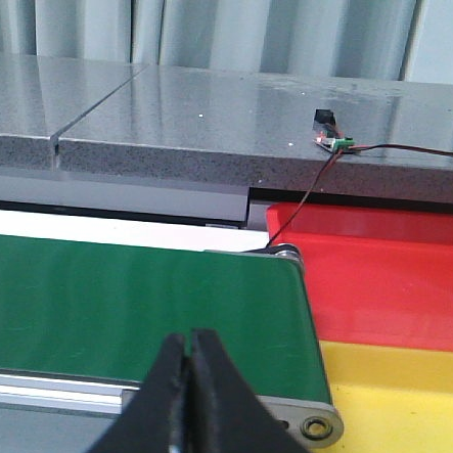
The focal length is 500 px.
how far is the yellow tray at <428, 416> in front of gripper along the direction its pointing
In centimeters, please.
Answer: about 18.2cm
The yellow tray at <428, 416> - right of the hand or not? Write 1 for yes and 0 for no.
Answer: 1
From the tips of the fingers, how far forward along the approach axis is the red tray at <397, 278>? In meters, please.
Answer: about 0.367m
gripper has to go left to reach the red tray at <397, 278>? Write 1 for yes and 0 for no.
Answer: 0
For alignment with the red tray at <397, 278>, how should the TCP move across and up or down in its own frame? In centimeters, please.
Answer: right by 20.8cm, down by 15.1cm
